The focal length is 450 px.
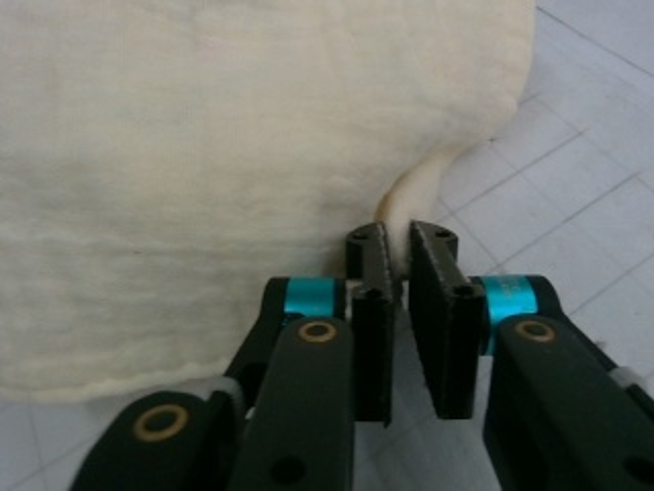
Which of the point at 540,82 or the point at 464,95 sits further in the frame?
the point at 540,82

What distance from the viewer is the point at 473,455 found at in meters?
0.092

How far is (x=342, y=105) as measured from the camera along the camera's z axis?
11.3 centimetres

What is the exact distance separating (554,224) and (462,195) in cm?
2.5

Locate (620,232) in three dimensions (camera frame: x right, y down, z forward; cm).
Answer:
(7.6, -0.3, 11.0)

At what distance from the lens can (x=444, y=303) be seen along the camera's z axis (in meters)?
0.074

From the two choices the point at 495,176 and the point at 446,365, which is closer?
the point at 446,365

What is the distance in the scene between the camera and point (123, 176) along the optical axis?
0.100 metres

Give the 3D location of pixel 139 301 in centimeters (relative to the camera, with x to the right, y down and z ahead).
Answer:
(-4.0, 1.2, 9.8)

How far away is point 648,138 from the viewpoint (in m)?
0.123

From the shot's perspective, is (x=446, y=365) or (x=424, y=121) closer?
(x=446, y=365)

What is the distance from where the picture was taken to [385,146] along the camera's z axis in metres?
0.109

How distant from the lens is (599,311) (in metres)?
0.102

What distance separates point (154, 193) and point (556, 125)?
114mm

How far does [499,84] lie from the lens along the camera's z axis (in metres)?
0.116

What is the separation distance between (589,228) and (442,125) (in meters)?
0.047

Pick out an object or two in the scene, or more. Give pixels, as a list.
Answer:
- cloth (172, 154)
